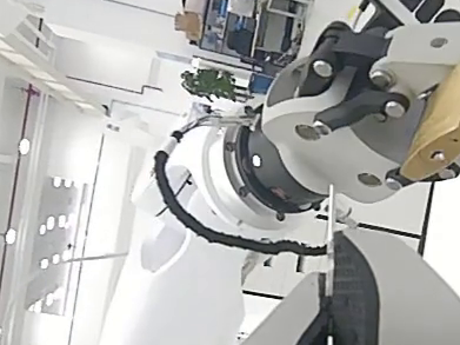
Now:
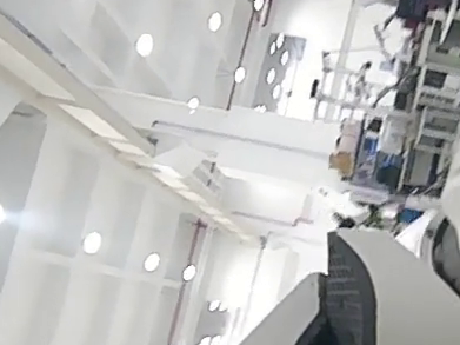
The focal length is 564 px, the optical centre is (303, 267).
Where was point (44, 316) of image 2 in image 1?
out of view
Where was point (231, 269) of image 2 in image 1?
[72, 141]
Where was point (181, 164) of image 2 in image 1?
[1, 19]
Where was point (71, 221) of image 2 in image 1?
out of view
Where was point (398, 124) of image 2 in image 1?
out of view
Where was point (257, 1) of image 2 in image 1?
out of view
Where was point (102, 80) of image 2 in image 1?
out of view
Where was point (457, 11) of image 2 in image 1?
out of view
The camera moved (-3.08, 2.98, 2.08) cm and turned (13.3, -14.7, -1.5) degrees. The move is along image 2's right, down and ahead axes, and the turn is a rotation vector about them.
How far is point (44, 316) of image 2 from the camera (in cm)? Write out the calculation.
Same point in image 1: out of view, so can't triangulate
Depth by eye ≈ 436.0 cm
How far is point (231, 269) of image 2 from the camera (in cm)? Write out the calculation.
Same point in image 1: (72, 141)
Lens distortion: too large to triangulate
Depth by eye ≈ 649.1 cm
